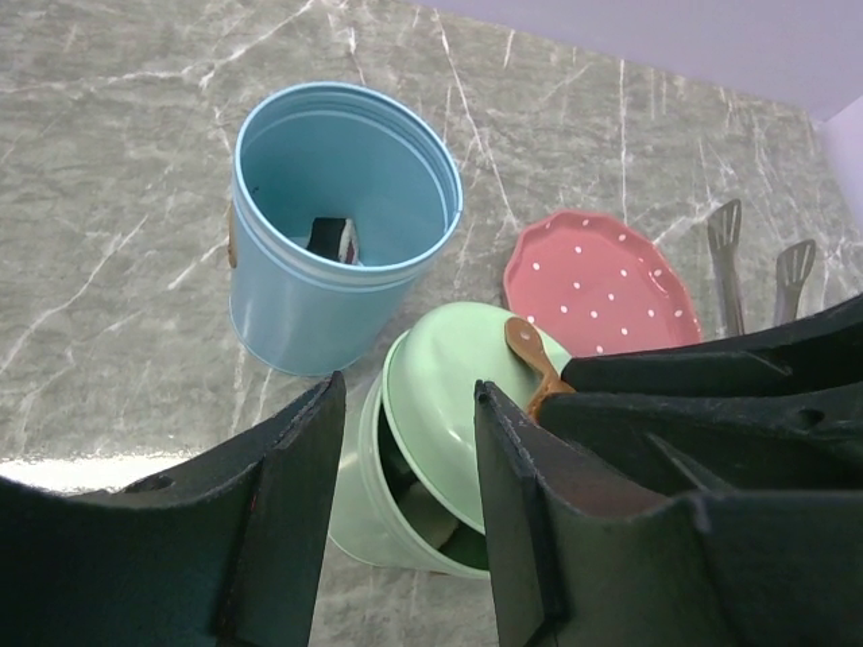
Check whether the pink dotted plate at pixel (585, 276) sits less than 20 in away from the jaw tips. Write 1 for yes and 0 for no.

1

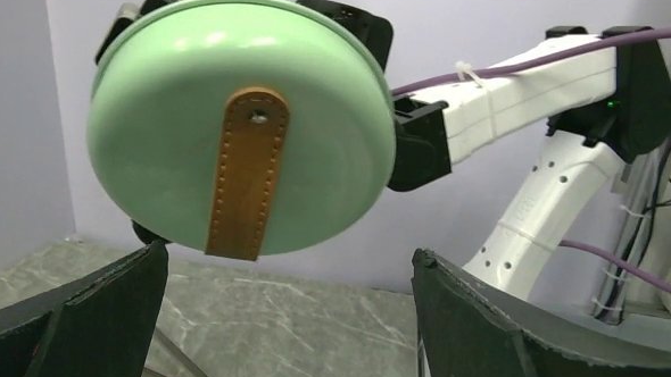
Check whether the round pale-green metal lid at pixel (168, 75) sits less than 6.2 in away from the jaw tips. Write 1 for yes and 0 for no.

1

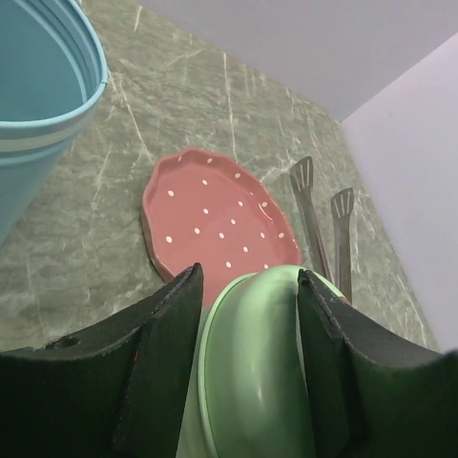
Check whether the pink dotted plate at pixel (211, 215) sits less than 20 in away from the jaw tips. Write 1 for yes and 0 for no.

1

